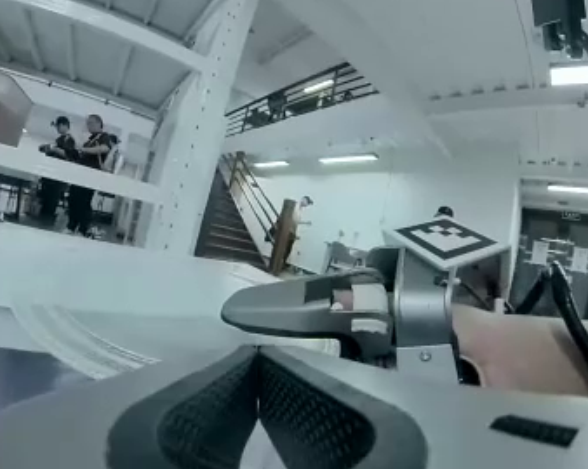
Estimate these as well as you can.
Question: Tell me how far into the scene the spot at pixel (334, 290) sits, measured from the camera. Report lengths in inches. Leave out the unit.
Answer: 6.2

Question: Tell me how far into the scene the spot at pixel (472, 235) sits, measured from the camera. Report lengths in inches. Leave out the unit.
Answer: 6.4

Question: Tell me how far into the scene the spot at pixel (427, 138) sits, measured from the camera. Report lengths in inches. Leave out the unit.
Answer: 128.5

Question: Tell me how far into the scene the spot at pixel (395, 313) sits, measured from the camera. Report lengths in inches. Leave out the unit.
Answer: 4.9

